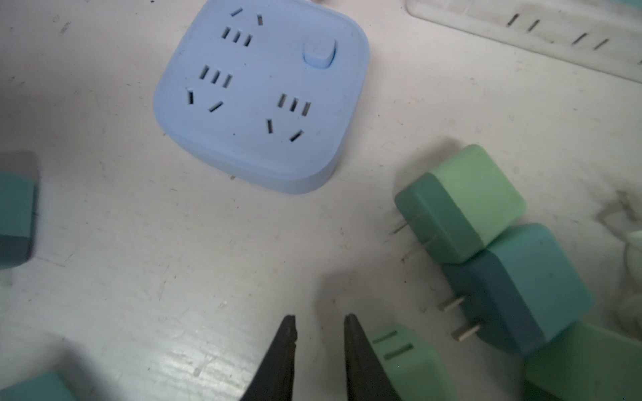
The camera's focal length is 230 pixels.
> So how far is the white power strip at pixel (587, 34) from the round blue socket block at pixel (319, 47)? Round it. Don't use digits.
seventeen centimetres
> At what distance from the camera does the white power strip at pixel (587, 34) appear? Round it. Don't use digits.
fourteen centimetres
